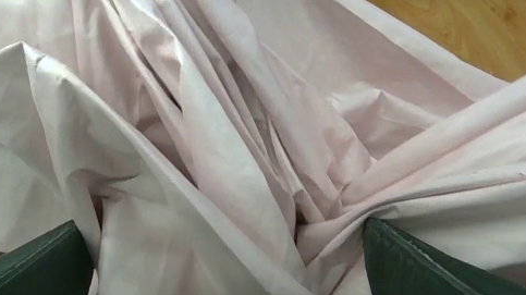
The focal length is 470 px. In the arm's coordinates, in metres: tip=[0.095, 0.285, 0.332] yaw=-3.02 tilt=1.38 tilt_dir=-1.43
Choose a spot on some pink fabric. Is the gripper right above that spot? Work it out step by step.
Pink fabric: at (197, 108)
Spot straight below the gripper: (214, 227)
Error right in the picture: about 0.002 m
Error up in the picture: about 0.012 m
Picture right, in the arm's axes = (cos(yaw), sin(yaw)) = (cos(-3.02), sin(-3.02)) = (-0.993, -0.121)
Picture up, in the arm's axes = (-sin(yaw), cos(yaw)) = (0.121, -0.993)
Move = error right * picture right + error up * picture up = 0.002 * (-0.993, -0.121) + 0.012 * (0.121, -0.993) = (-0.001, -0.012) m
New position = tip + move = (0.095, 0.285) + (-0.001, -0.012) = (0.094, 0.273) m
Length of the move = sqrt((-0.001)^2 + (-0.012)^2) = 0.012 m
Lined up (within 0.02 m)? 0.012 < 0.02, so yes
